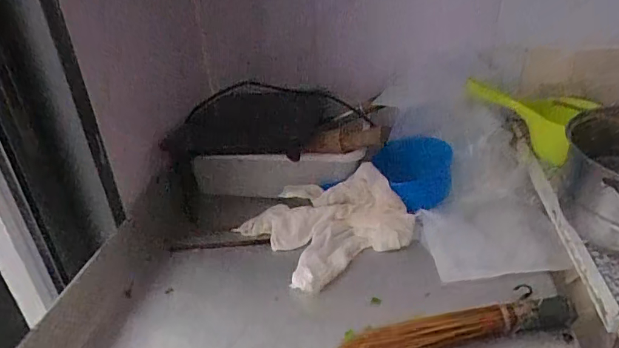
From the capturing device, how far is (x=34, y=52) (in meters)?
0.641

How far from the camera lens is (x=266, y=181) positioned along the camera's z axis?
977 millimetres

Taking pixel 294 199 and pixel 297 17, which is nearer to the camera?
pixel 297 17

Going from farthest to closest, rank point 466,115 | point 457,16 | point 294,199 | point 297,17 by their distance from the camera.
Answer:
point 457,16, point 466,115, point 294,199, point 297,17

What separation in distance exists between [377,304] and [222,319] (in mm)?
243

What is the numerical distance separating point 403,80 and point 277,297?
612mm

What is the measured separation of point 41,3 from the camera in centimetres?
61.4

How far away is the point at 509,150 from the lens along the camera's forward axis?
93.7 centimetres

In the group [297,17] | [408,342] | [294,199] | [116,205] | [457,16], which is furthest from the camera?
[457,16]

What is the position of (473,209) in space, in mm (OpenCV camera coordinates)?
(315, 68, 867)

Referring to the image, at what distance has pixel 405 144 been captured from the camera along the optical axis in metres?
0.917

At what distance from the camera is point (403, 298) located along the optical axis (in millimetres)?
713

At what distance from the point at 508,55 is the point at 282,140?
1.776 ft

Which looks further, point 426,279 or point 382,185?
point 382,185

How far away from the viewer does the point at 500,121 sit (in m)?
1.013

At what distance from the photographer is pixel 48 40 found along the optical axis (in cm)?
63.4

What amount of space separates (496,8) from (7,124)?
103.5cm

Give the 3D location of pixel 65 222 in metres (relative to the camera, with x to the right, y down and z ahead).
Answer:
(-0.405, 0.080, 0.748)

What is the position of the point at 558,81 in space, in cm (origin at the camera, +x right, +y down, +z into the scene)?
(56.4, -21.0, 102.1)

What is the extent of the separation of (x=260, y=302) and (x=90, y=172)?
0.357 m

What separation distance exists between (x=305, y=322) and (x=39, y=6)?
576 mm

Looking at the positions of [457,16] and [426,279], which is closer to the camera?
[426,279]

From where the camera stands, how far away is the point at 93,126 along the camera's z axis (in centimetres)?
73.4
